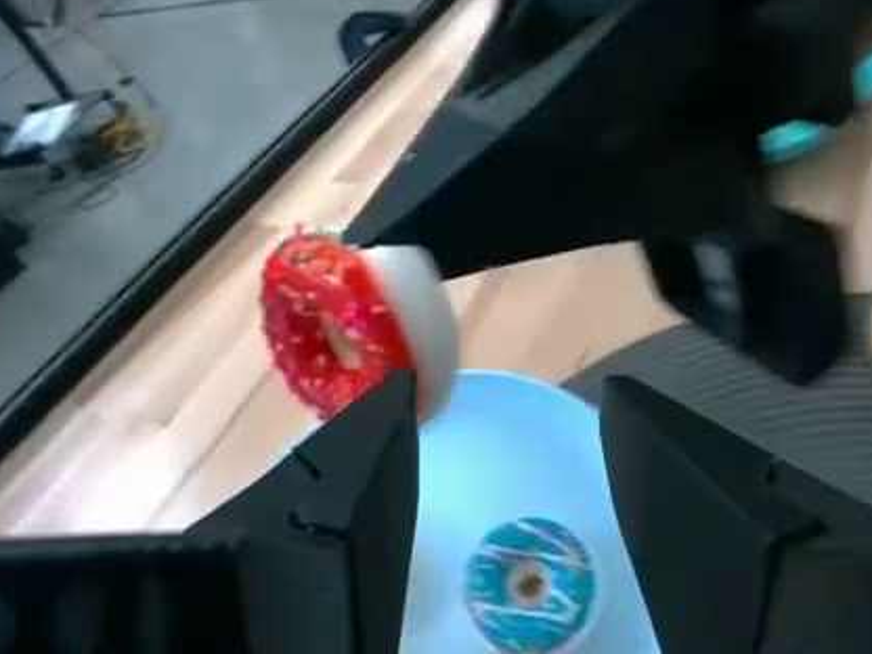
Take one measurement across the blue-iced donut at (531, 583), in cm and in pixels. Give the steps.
True size ≈ 4.5 cm
Opposite edges: (466, 585), (596, 585)
Apparent size = 596 − 466 = 130 px
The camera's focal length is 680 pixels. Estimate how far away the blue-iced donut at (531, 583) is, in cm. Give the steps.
Distance from the camera = focal length × true size / apparent size = 680 × 4.5 / 130 = 23.5 cm
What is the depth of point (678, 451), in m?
0.079
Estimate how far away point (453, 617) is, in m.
0.250
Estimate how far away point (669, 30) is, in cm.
11.5
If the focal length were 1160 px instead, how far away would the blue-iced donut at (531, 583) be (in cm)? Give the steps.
Distance from the camera = focal length × true size / apparent size = 1160 × 4.5 / 130 = 40.2 cm
